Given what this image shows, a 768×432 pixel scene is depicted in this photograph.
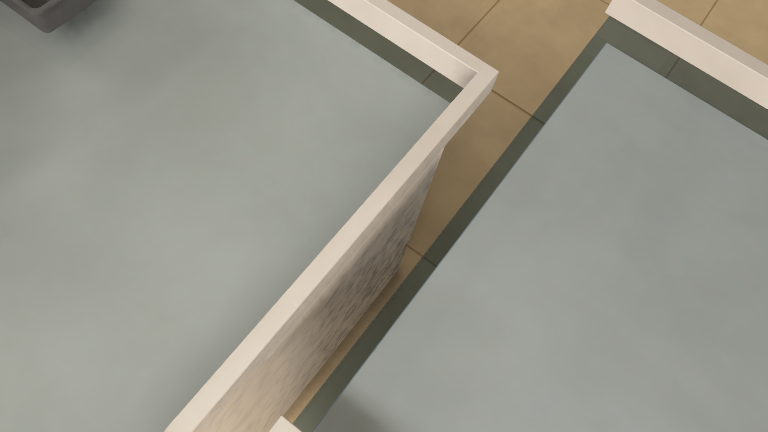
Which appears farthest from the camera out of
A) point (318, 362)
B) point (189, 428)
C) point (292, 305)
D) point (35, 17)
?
point (318, 362)

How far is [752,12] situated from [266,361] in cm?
222.0

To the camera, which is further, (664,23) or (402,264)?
(402,264)

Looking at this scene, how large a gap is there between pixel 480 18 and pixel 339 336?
1.208m

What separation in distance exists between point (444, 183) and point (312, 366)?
67.7 cm

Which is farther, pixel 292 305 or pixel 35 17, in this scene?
pixel 35 17

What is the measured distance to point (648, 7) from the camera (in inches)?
40.83

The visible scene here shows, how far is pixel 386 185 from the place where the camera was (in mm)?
841

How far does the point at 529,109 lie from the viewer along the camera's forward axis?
1955 millimetres

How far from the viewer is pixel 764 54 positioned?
218.4cm

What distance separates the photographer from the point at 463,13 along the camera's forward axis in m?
2.101

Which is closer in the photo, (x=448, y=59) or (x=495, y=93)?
(x=448, y=59)

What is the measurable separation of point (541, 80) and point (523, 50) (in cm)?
12.7

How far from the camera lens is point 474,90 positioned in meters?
0.930

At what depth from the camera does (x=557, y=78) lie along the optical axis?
202.4 cm

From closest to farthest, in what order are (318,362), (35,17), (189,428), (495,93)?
(189,428) → (35,17) → (318,362) → (495,93)

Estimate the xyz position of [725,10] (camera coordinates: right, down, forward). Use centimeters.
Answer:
(122.2, -73.5, 225.9)

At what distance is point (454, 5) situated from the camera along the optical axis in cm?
211.3

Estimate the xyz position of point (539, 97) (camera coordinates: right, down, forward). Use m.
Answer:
(0.488, -0.372, 1.981)

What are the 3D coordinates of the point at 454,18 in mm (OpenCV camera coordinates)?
(233, -653, 2087)

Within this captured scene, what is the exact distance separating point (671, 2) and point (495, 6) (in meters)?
0.657

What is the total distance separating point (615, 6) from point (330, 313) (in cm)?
73.2

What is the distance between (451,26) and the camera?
6.789 ft
